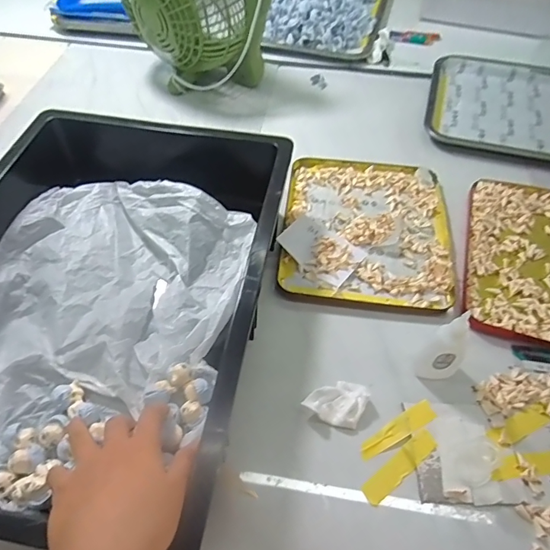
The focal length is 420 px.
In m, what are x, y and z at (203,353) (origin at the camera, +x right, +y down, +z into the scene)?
(-0.071, 0.079, 0.406)

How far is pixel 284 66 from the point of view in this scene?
2.627 feet

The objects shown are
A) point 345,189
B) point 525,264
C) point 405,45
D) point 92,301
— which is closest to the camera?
point 92,301

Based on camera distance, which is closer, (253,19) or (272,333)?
(272,333)

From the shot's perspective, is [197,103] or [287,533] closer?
[287,533]

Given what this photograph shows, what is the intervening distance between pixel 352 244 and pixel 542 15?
0.798 metres

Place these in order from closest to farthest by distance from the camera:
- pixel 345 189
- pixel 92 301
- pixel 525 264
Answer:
pixel 92 301
pixel 525 264
pixel 345 189

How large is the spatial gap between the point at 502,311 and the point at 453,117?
0.386 m

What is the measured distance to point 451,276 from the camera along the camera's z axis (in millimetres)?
489

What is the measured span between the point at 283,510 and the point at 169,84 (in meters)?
0.668

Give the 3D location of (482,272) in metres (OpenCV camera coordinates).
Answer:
(0.244, 0.001, 0.506)

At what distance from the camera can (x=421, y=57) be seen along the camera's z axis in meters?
0.860

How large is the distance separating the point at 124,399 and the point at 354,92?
0.619m

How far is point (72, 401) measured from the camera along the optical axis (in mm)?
369

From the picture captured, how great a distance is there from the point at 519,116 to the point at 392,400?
1.850 feet

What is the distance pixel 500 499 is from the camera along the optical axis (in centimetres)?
34.1

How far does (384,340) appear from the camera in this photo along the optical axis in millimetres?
442

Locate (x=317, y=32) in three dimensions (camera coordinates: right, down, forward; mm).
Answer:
(77, -439, 833)

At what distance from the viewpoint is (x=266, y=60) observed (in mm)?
820

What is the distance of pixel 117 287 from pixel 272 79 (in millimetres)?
500

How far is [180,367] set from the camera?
382 mm

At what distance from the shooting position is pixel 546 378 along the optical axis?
41.9 centimetres

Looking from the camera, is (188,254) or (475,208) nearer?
(188,254)
